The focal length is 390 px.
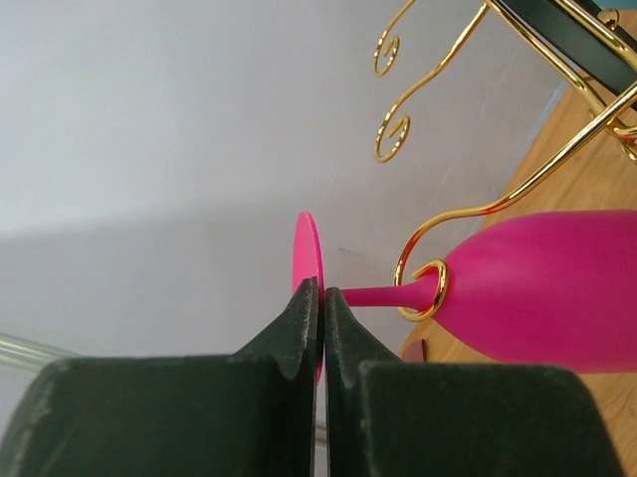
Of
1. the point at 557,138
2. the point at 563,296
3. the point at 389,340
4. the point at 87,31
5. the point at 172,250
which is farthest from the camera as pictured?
the point at 389,340

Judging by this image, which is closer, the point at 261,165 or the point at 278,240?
the point at 261,165

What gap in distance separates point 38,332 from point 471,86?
0.74 metres

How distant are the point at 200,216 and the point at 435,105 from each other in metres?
0.36

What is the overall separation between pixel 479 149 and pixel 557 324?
0.45 meters

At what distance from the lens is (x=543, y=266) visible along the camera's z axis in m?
0.16

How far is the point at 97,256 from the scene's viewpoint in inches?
22.26

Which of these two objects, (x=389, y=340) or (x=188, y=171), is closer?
(x=188, y=171)

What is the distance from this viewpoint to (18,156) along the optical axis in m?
0.51

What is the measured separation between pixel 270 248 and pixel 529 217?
1.451 feet

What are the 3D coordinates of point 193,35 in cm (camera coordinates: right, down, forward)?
(-16.0, -25.3, 47.1)

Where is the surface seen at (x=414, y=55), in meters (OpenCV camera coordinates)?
(0.117, -0.243, 0.501)

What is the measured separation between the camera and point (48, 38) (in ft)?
1.51

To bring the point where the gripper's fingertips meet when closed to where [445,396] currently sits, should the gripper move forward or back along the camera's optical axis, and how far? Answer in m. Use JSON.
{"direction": "back", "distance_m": 0.117}

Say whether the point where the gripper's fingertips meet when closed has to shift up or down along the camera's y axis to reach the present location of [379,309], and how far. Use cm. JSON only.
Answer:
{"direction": "down", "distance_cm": 9.4}

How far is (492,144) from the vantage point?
55.4 centimetres

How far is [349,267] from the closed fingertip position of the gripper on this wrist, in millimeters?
463

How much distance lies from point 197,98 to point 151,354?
41.4 centimetres

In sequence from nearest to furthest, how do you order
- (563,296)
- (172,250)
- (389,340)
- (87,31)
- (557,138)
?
(563,296), (87,31), (557,138), (172,250), (389,340)

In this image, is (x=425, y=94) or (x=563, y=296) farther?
(x=425, y=94)

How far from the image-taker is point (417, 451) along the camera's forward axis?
30 millimetres

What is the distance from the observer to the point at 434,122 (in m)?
0.54

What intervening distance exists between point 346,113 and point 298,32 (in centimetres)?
11.6

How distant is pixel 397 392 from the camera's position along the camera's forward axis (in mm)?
33

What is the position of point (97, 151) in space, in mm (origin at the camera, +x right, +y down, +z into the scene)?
(-302, -120, 511)

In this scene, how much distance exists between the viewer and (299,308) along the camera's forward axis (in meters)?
0.11

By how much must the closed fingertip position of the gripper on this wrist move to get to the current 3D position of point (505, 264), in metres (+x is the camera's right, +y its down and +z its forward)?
(0.077, -0.009, 0.015)
